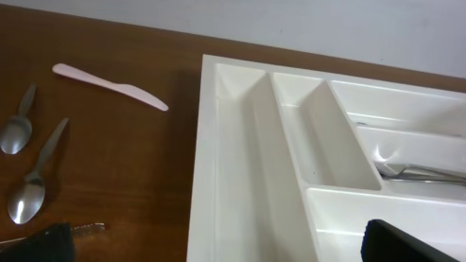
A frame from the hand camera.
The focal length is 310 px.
finger-to-spoon located at 25,202 gap:
22.5 cm
